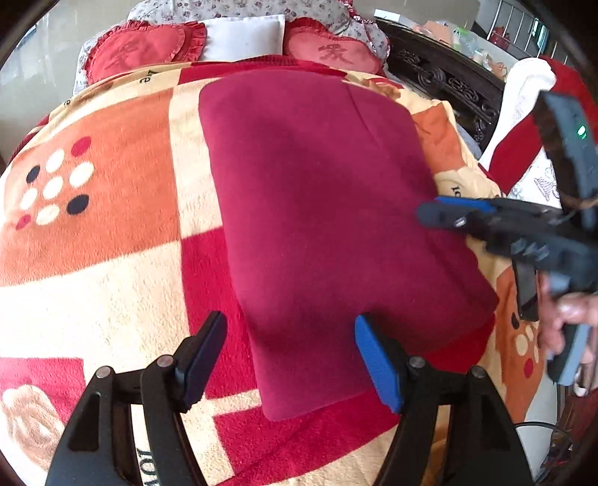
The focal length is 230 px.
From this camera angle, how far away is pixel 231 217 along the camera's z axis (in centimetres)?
13.7

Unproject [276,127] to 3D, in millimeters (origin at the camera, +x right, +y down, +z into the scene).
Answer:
(-10, -94, 150)

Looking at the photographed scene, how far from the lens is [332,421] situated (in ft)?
0.397

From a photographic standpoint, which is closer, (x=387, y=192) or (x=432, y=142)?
(x=387, y=192)

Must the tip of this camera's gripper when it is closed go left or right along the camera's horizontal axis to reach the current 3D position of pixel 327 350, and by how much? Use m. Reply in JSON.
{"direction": "right", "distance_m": 0.021}

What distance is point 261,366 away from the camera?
0.375ft

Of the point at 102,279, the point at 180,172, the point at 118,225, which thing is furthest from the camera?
the point at 180,172

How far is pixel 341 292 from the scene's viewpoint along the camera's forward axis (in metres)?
0.124

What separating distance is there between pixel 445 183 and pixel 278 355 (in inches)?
12.02

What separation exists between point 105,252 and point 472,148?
93.5 cm

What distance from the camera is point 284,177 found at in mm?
137

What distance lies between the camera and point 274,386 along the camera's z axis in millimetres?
110

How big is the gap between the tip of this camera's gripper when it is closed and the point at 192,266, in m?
0.084

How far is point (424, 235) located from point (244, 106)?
0.562ft

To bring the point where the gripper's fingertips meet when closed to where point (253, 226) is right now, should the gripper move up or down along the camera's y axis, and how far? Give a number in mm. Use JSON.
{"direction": "up", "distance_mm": 52}

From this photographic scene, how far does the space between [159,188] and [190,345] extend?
16.5 centimetres

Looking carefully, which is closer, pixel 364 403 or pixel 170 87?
pixel 364 403

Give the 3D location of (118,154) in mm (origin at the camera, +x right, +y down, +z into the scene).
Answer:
(-187, -110, 181)

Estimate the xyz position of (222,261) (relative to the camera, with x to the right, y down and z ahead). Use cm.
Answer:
(-5.1, 0.4, 16.9)

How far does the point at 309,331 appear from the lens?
0.117 meters

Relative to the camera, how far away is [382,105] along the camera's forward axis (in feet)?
0.554

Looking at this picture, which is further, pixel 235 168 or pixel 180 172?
pixel 180 172

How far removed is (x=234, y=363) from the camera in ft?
0.441

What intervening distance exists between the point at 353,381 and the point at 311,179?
12.6 centimetres

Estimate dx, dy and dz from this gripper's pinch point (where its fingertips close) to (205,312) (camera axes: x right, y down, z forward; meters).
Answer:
(-0.058, 0.005, 0.018)

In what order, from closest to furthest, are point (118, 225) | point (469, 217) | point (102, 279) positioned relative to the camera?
point (469, 217), point (102, 279), point (118, 225)
